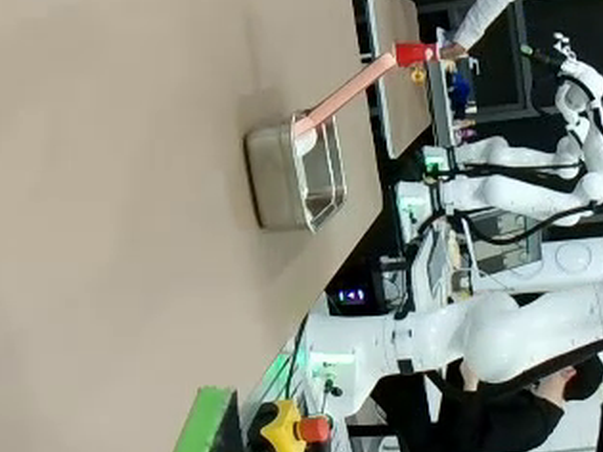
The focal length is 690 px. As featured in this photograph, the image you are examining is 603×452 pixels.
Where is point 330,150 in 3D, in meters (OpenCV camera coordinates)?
(0.034, -0.092, 0.846)

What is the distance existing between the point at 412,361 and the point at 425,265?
1.361 metres

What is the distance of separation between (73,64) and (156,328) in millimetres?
194

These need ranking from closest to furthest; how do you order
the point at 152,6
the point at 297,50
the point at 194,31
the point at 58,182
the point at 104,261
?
the point at 58,182 → the point at 104,261 → the point at 152,6 → the point at 194,31 → the point at 297,50

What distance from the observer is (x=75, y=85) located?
432 millimetres

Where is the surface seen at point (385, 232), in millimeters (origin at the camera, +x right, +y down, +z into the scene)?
(277, 22, 2289)

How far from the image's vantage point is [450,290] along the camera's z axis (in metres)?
3.014

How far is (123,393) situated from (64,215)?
0.409 feet

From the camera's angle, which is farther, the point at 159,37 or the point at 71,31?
the point at 159,37

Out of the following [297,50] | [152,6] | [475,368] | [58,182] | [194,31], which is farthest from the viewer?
[475,368]

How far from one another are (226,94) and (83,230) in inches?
11.11

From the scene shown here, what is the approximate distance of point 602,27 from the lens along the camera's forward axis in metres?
4.376

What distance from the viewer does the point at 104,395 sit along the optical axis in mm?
426

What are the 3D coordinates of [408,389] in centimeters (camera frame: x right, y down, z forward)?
(40.8, 64.1, 264.7)

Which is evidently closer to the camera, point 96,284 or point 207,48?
point 96,284

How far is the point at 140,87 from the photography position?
51.3 centimetres

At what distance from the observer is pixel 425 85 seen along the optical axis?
10.594ft

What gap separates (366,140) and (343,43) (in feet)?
0.629

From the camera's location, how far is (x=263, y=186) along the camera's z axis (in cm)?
69.7

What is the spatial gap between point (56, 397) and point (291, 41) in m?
0.629

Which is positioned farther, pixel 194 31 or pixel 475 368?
pixel 475 368

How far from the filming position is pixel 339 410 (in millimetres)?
1247

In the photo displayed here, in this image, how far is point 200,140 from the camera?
1.993ft
